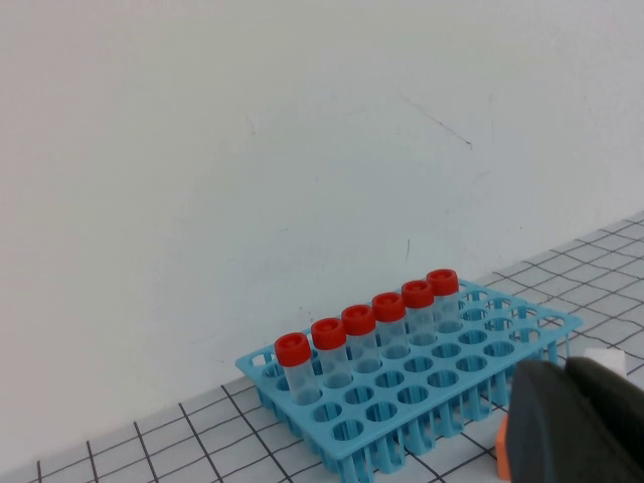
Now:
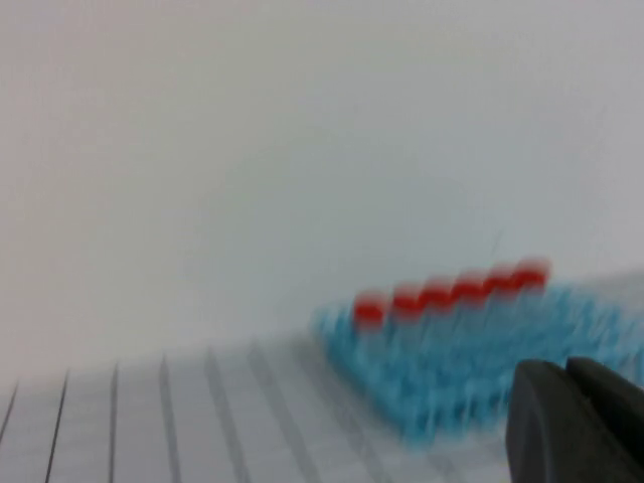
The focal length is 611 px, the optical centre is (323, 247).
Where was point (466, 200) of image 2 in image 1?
[370, 222]
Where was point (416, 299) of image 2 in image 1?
[335, 333]
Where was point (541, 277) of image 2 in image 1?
[450, 288]
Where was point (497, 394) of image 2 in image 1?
[426, 419]
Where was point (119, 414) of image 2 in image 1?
out of view
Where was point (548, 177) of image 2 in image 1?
[443, 187]
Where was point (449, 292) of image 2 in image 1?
[368, 318]
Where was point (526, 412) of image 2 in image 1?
on the gripper
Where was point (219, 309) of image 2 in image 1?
[140, 374]
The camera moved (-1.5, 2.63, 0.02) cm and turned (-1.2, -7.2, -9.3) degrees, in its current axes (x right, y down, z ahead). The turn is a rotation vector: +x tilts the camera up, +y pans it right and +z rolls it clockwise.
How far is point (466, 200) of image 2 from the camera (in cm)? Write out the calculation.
In image 1: (370, 222)
Lens distortion: small
Without the rotation = (370, 222) rotated by (1.2, 7.2, 9.3) degrees = (453, 223)
Disparity in y = 223 − 200 = 23 px
Pixels from centre = 223 − 247 = -24 px
Depth = (focal length × move down − pixels from centre × move ahead) / disparity = (611 × 2.63 − (-24) × 0.02) / 23 = (1606.93 − (-0.48)) / 23 = 1607.41 / 23 = 69.9 cm
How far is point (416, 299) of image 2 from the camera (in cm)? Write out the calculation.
In image 1: (335, 333)
Lens distortion: small
Without the rotation = (335, 333) rotated by (1.2, 7.2, 9.3) degrees = (399, 328)
Disparity in y = 328 − 299 = 29 px
Pixels from centre = 328 − 247 = 81 px
Depth = (focal length × move down − pixels from centre × move ahead) / disparity = (611 × 2.63 − 81 × 0.02) / 29 = (1606.93 − 1.62) / 29 = 1605.31 / 29 = 55.4 cm
